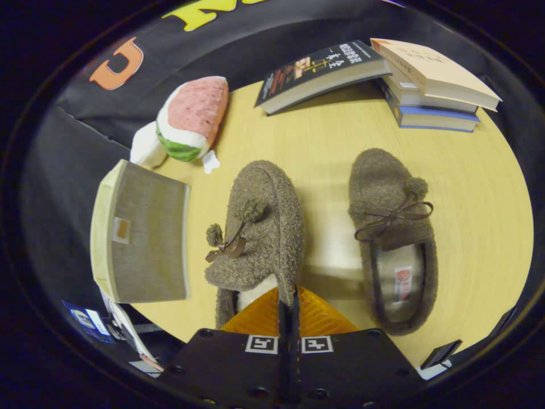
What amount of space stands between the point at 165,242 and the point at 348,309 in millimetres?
324

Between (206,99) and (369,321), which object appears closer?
(369,321)

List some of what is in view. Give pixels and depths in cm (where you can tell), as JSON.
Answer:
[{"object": "grey cloth storage box", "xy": [141, 238]}, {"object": "yellow wooden table", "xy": [319, 148], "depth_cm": 27.4}, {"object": "bow", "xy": [390, 220], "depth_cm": 14.6}]

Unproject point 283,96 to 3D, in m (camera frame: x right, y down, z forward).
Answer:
(0.012, -0.226, 0.280)

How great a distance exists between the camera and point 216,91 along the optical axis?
35.7 centimetres

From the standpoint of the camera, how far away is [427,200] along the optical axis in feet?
0.585

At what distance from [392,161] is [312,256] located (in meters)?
0.166

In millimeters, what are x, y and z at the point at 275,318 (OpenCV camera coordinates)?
(-1, 76, 87)

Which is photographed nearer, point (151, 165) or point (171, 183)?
point (171, 183)

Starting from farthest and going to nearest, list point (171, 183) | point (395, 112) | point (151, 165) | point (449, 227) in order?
point (151, 165)
point (171, 183)
point (395, 112)
point (449, 227)

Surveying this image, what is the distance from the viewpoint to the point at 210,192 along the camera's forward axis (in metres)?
0.342

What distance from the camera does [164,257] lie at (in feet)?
0.927

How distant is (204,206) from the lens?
0.338 meters

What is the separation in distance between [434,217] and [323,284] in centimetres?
18.1

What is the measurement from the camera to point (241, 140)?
356 millimetres

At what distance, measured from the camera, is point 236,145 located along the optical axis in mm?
358

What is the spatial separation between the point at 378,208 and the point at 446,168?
170 mm

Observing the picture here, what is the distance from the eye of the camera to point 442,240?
152 mm
